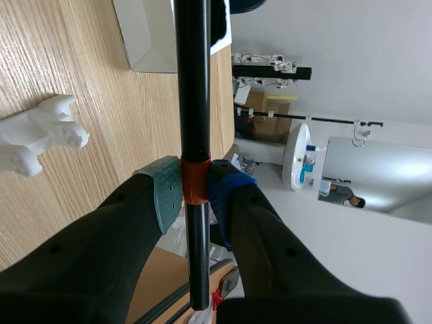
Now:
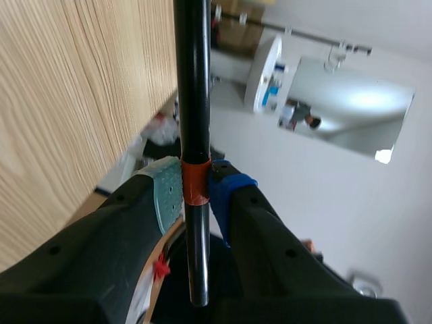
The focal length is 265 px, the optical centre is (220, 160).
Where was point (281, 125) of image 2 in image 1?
[320, 198]
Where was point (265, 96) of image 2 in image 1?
[301, 173]
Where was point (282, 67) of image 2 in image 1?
[313, 148]
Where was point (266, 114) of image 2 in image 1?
[305, 190]
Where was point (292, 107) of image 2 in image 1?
[329, 181]
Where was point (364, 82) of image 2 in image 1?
[393, 151]
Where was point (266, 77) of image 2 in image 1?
[299, 157]
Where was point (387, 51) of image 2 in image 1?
[408, 122]
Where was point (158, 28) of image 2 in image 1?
[213, 125]
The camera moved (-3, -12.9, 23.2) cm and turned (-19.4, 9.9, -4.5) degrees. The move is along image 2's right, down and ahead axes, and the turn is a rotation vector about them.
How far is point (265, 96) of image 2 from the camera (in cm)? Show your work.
Same point in image 1: (301, 173)
Lens distortion: small
With the camera's turn undone = (301, 173) rotated by (19.4, -9.9, 4.5) degrees = (257, 87)
Parallax in y = 87 - 96 = -9 px, too small to triangulate
Depth ≈ 212.6 cm
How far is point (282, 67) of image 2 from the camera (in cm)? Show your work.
Same point in image 1: (313, 148)
Lens distortion: small
With the camera's turn undone = (313, 148) rotated by (19.4, -9.9, 4.5) degrees = (273, 62)
Parallax in x = 273 - 282 = -9 px, too small to triangulate
Depth ≈ 206.7 cm
